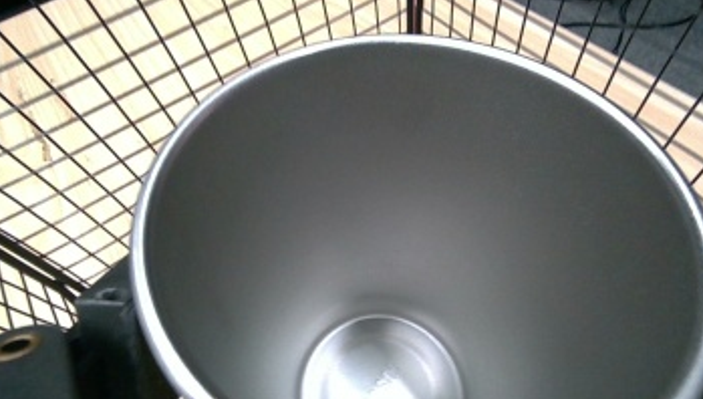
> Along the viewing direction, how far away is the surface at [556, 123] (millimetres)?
79 millimetres or so.
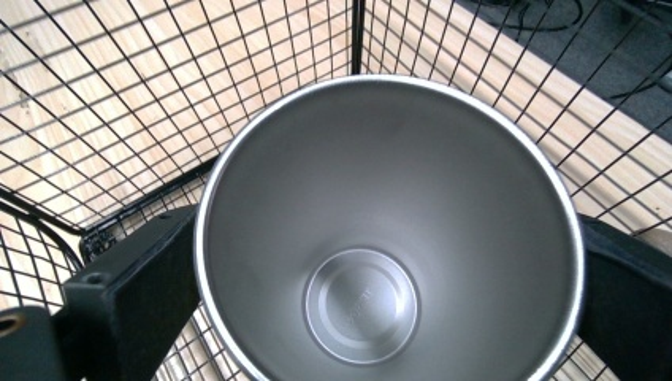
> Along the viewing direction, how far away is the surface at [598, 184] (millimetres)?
218 millimetres or so.
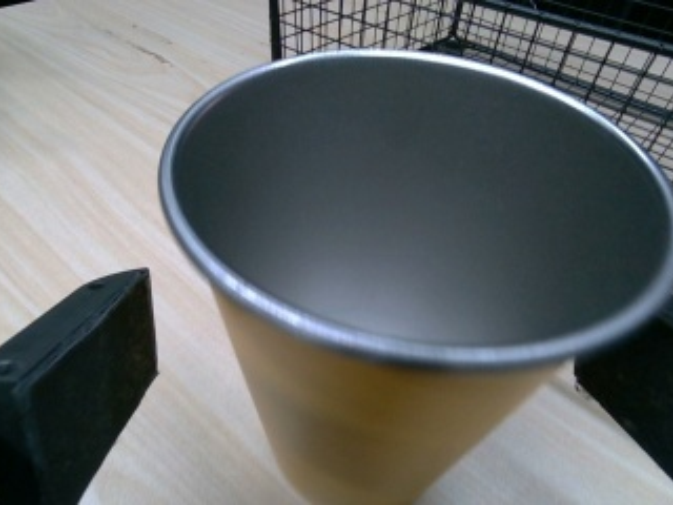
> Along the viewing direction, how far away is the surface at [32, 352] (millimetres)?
60 millimetres or so.
